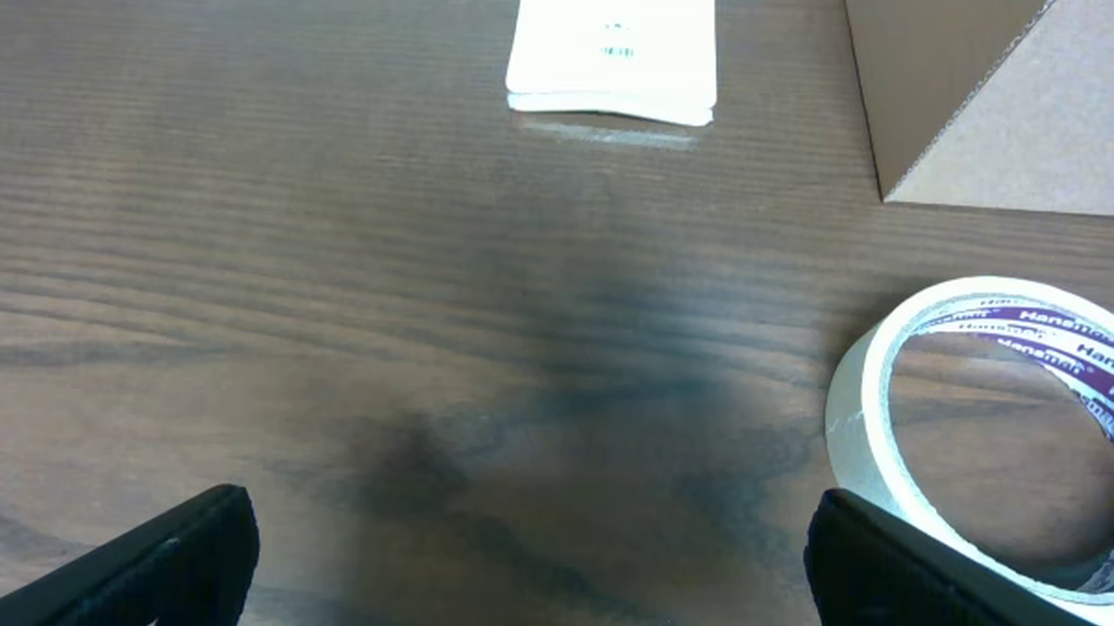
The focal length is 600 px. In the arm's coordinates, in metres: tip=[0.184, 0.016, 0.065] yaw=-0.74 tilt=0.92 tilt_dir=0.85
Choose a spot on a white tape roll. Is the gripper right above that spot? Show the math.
White tape roll: pixel (1022, 313)
Spot straight below the gripper: (528, 558)
Error right in the image ≈ 0.144 m
Error up in the image ≈ 0.065 m
Image right, in the arm's axes = (cos(yaw), sin(yaw)) = (cos(-0.74), sin(-0.74)) = (0.738, -0.674)
Image up, in the arm's axes = (-sin(yaw), cos(yaw)) = (0.674, 0.738)
Move = error right × image right + error up × image up = 0.144 × (0.738, -0.674) + 0.065 × (0.674, 0.738) = (0.150, -0.049) m
New position = tip + move = (0.184, 0.016) + (0.150, -0.049) = (0.334, -0.033) m
Distance to move = √(0.150² + (-0.049)²) = 0.158 m
Lined up (within 0.02 m)? 0.158 ≥ 0.02, so no
